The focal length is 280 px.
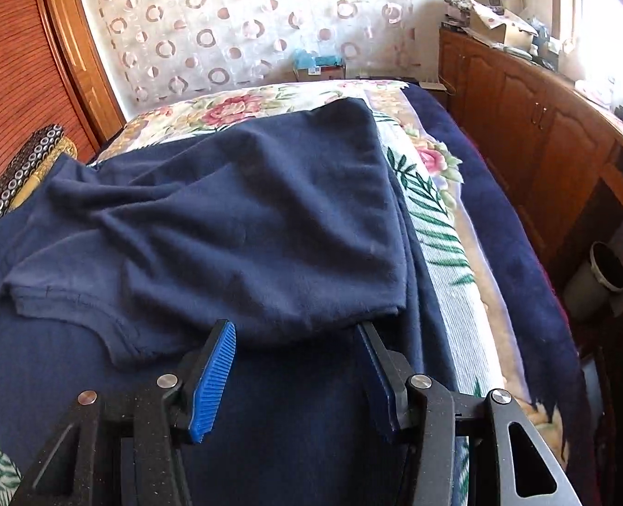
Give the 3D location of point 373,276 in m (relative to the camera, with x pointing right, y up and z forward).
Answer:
(0.029, -0.011, 0.133)

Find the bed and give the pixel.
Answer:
(443, 226)

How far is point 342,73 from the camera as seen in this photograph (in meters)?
1.48

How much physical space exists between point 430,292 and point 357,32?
1.95m

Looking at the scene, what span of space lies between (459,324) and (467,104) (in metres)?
1.76

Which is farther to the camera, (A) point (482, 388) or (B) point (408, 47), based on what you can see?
(B) point (408, 47)

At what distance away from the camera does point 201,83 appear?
1690 mm

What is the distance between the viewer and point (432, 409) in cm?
6.3

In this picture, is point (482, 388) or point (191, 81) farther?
point (191, 81)

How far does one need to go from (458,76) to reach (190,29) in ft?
5.75

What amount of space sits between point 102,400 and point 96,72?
2438mm

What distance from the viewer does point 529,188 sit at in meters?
0.98

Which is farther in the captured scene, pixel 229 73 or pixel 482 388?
pixel 229 73

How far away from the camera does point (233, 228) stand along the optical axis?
0.549ft

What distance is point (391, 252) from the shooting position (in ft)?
0.45

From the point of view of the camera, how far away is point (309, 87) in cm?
113.8

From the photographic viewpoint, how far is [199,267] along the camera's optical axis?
15.7cm

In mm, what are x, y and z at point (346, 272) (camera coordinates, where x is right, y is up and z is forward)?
(17, -9, 139)
